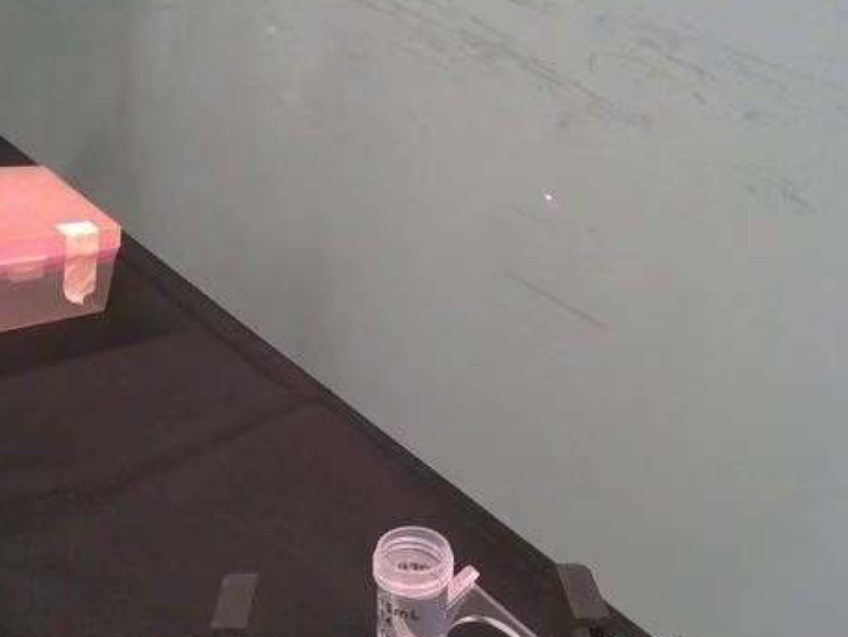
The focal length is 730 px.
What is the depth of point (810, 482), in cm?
60.7
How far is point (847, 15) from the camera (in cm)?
51.5
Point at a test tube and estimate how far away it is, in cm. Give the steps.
Position in the image: (411, 558)
Edges: (378, 634), (445, 634)
Apparent size = 445 - 378 = 67 px
Actual size ≈ 1.6 cm
Depth = focal length * actual size / apparent size = 730 * 1.6 / 67 = 17.4 cm
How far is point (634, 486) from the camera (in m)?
0.71
